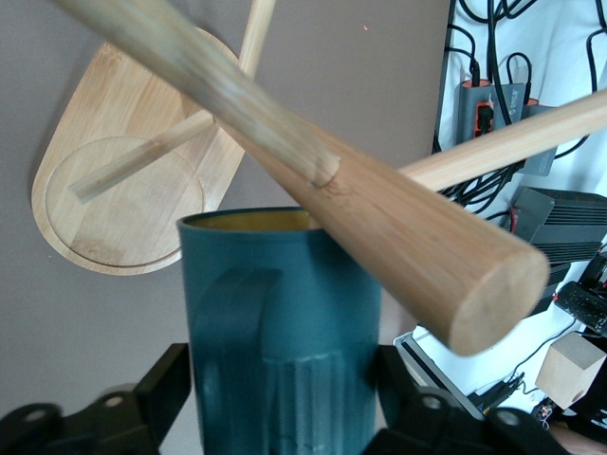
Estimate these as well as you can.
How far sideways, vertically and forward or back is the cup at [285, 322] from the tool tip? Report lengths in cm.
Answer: 0.4 centimetres to the right; 3.9 centimetres up; 5.0 centimetres back.
